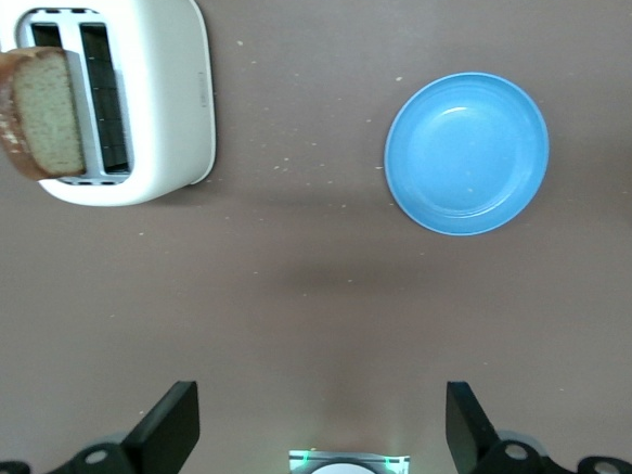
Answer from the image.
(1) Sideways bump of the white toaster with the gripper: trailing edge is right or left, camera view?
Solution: right
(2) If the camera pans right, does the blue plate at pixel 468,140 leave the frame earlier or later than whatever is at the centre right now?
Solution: later
